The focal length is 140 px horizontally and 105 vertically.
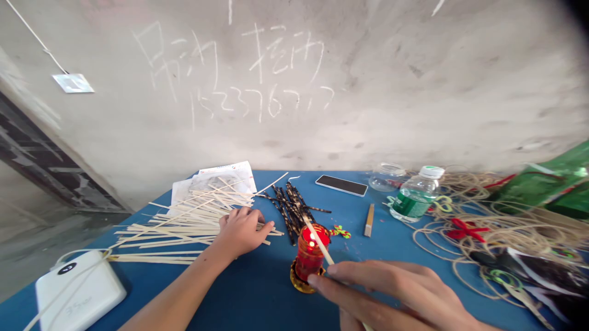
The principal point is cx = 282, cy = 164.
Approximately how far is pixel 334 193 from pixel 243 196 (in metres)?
0.299

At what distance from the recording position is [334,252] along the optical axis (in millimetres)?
292

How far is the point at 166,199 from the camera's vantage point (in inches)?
18.45

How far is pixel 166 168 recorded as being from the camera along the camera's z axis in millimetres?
735

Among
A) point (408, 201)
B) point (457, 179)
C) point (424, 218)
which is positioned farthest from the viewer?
point (457, 179)

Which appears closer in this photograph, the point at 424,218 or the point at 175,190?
the point at 424,218

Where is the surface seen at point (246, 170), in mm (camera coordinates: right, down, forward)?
(-164, 34, 663)

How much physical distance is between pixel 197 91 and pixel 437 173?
753 mm

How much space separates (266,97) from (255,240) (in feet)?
1.830

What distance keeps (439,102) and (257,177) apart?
0.719 meters

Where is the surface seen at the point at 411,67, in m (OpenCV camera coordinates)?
(0.378, -0.380, 0.419)

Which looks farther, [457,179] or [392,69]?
[457,179]

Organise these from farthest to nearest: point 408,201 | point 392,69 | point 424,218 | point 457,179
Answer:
point 457,179 → point 392,69 → point 424,218 → point 408,201

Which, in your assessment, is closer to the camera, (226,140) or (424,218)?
(424,218)

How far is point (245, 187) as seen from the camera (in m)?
0.522

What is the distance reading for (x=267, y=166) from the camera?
2.279 ft

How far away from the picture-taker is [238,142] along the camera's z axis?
631 millimetres

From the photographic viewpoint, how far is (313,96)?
493mm

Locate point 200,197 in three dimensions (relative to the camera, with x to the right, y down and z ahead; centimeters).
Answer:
(-26.6, 13.9, 46.7)

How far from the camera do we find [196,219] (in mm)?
370

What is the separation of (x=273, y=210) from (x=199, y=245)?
18.8 cm

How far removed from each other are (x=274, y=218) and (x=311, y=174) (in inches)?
12.29

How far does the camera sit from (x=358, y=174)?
601mm
